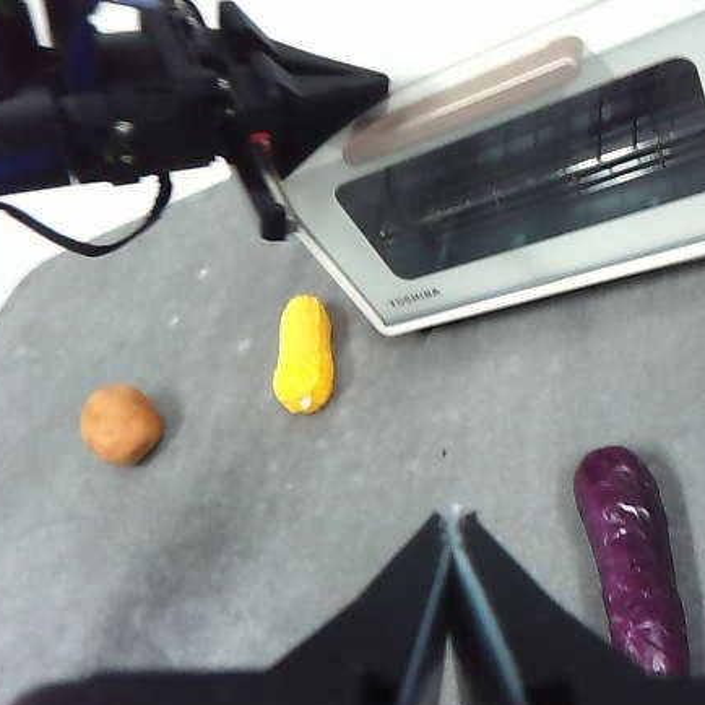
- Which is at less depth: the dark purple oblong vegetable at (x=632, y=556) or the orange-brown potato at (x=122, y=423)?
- the dark purple oblong vegetable
